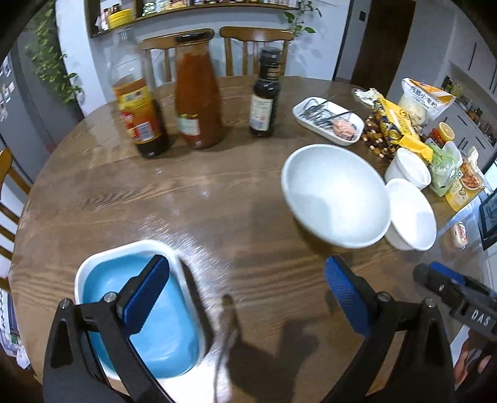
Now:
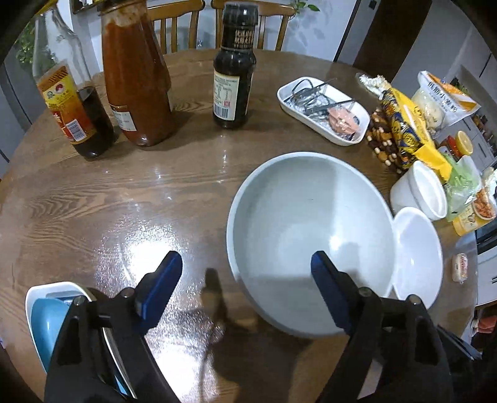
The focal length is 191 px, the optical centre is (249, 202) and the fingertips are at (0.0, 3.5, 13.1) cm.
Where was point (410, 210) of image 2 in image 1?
[399, 181]
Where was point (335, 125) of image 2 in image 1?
[337, 131]
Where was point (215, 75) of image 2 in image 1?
[253, 98]
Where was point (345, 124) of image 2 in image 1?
[345, 130]
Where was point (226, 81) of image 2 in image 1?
[263, 102]
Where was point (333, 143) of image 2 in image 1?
[337, 144]
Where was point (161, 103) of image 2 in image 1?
[214, 116]
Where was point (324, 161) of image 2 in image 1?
[334, 150]
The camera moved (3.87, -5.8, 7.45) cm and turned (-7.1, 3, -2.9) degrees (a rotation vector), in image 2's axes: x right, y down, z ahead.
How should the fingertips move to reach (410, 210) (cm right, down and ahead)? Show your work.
In image 1: (399, 181)
Lens distortion: too large to triangulate
Estimated depth: about 16.1 cm
Right of the camera: about 18.5 cm
Down from the camera: about 0.9 cm
Offset = (right, down, depth) - fingertips = (18.5, 0.9, 16.1) - (0.0, 3.5, 13.1) = (18.5, -2.6, 3.0) cm
Is that point where the fingertips would close? no
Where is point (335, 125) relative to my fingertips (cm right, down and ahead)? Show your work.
In image 1: (337, 131)
Lens distortion: too large to triangulate
Estimated depth: about 24.1 cm
Right of the camera: about 12.4 cm
Down from the camera: about -11.2 cm
Offset = (right, down, depth) - fingertips = (12.4, -11.2, 24.1) - (0.0, 3.5, 13.1) = (12.4, -14.7, 11.0) cm
Is that point where the fingertips would close? no
